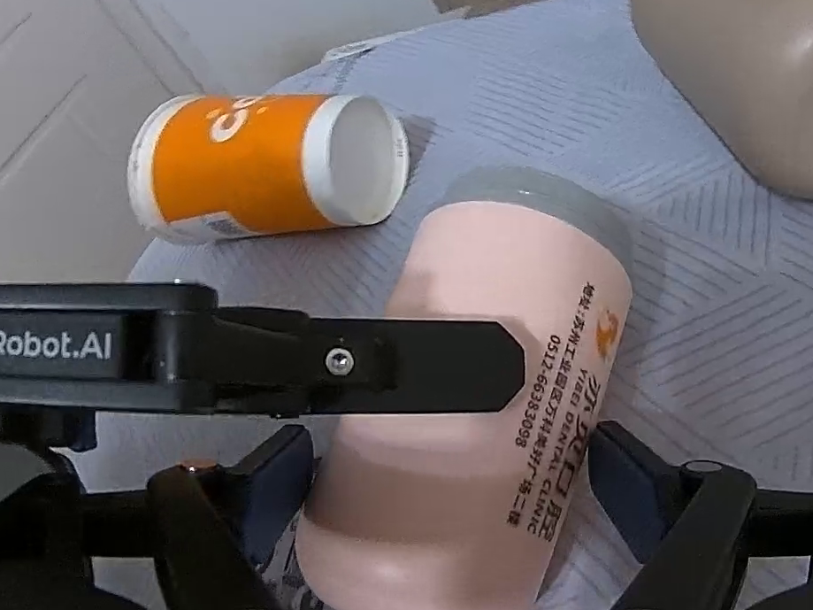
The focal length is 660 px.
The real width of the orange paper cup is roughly 0.068 m.
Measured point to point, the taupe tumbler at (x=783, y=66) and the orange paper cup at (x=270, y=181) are 0.215 m apart.
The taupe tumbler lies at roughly 0.160 m from the camera.
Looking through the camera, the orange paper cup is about 0.286 m away.
